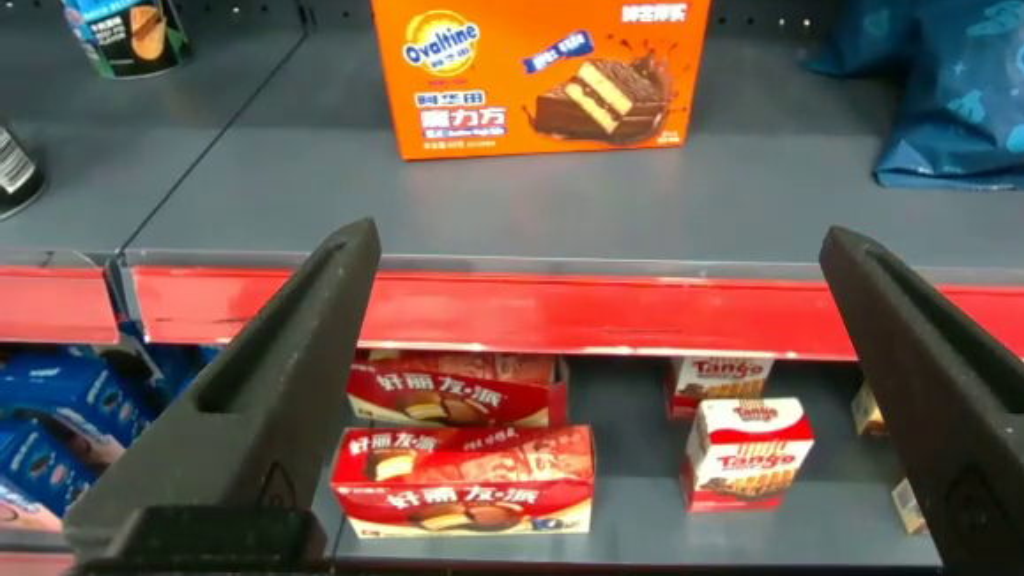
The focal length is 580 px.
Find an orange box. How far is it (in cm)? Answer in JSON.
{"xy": [540, 53], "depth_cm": 32.6}
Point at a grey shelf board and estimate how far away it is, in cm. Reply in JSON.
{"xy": [720, 207], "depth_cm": 33.4}
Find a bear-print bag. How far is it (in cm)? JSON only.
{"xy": [1016, 110], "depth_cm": 30.5}
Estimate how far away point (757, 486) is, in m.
0.59
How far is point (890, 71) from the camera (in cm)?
44.1
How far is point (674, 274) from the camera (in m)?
0.30
